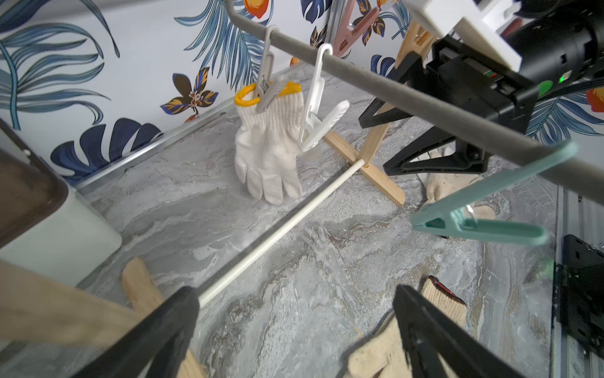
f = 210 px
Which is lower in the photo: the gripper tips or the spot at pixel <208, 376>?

the spot at pixel <208, 376>

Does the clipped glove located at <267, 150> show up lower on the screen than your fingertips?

no

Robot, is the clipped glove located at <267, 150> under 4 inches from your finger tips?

no

